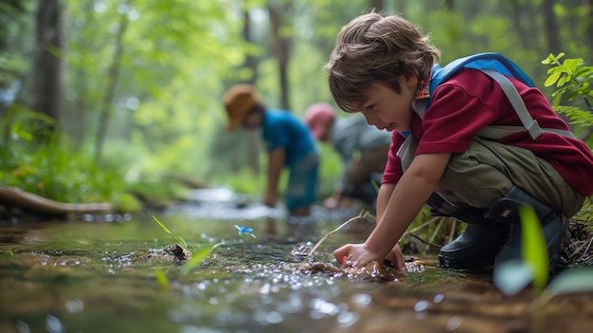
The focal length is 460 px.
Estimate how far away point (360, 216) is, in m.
2.018
